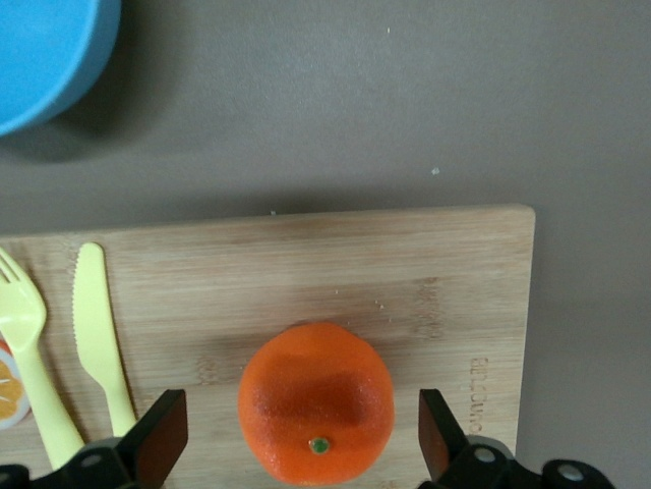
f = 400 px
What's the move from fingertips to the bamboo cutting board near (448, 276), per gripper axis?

Right: 3in, then up: 2in, then forward: 2in.

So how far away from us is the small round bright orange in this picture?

7in.

